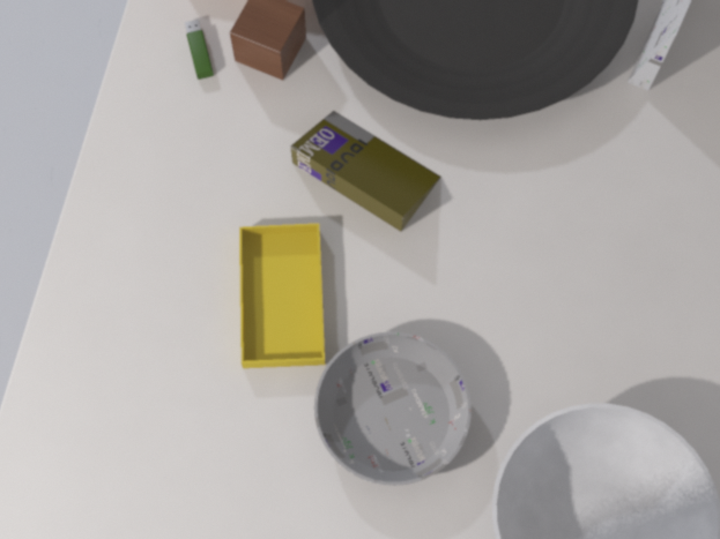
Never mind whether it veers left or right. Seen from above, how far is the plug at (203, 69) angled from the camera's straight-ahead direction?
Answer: 16°
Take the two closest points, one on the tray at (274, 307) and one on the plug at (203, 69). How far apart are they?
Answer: 14 cm
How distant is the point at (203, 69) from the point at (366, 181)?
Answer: 17 cm
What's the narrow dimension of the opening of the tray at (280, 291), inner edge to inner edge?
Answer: 6 cm
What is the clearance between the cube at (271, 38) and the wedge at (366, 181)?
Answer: 5 cm
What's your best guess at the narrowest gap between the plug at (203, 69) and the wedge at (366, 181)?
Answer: 10 cm
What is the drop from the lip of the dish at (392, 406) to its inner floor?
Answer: 2 cm
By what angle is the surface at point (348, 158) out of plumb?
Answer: 62°
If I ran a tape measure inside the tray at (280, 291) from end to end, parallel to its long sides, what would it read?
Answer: 10 cm
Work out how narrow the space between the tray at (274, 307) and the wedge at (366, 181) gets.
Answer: 3 cm
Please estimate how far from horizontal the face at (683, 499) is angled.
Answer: 48°
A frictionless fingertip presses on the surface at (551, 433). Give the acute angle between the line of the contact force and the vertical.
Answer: 58°
